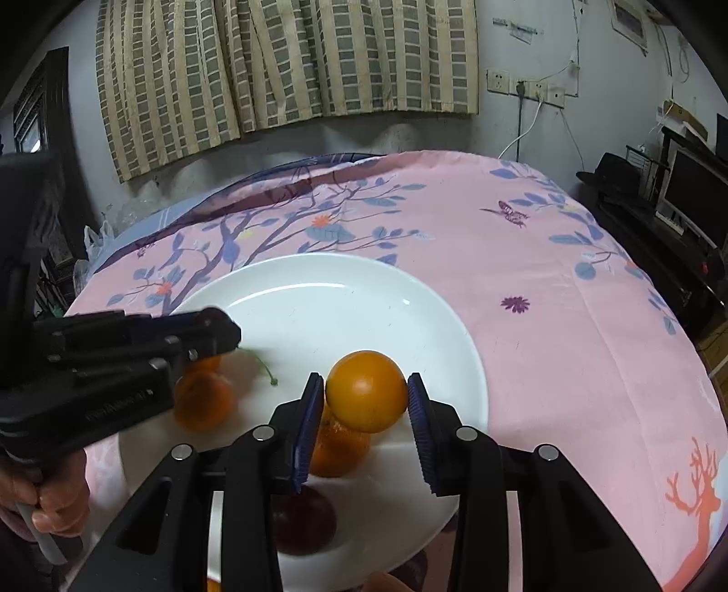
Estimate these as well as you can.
1. Which is at a greater distance from the camera, the round fruit seen at (366, 396) or pixel (345, 276)? Answer in a sentence.
Of the round fruit seen at (366, 396) and pixel (345, 276), the one with the larger depth is pixel (345, 276).
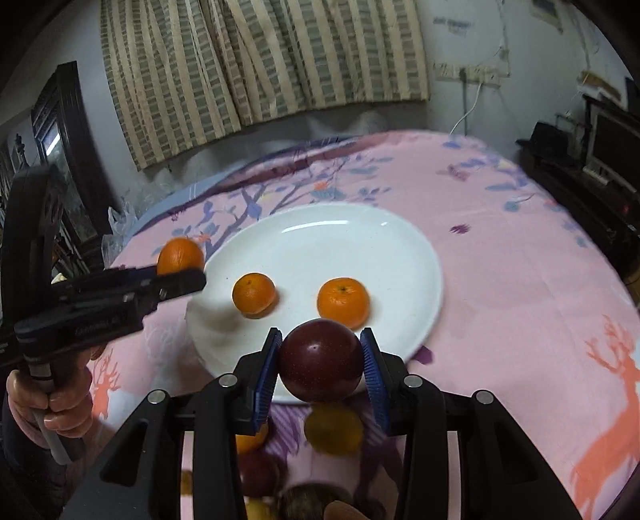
2. Which is at a greater distance from the camera, pixel (452, 255) or the pink cloth seen at (520, 300)? Answer in a sentence.
Of pixel (452, 255) and the pink cloth seen at (520, 300), the one with the larger depth is pixel (452, 255).
